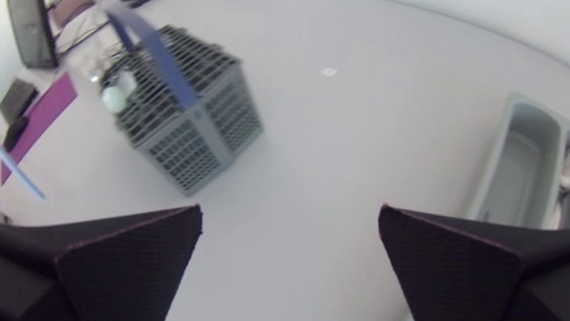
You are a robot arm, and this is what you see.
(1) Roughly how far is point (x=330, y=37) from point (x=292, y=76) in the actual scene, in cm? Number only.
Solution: 11.6
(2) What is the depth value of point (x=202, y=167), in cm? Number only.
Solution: 34.5
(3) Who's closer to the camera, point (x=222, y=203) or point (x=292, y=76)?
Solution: point (x=222, y=203)
